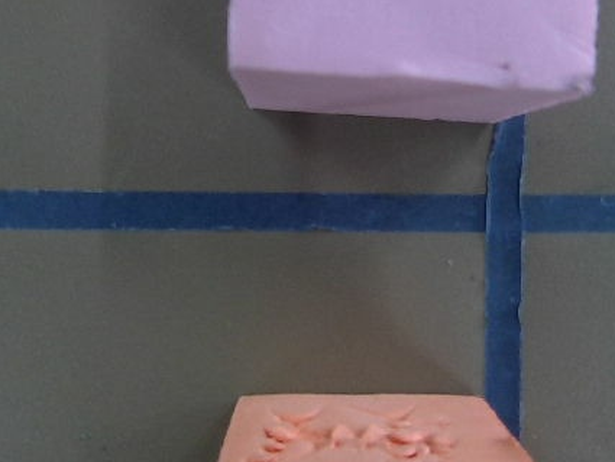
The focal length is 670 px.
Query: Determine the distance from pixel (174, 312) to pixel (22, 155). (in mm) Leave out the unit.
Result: 54
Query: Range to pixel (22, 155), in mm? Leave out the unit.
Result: 166
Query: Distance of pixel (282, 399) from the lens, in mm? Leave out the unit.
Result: 165
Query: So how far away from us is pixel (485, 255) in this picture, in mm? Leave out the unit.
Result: 172
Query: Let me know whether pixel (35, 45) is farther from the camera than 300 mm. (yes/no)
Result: No
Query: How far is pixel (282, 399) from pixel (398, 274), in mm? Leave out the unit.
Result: 42
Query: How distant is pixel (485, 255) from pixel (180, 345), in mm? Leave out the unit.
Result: 81
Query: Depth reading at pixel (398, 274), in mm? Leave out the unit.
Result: 171
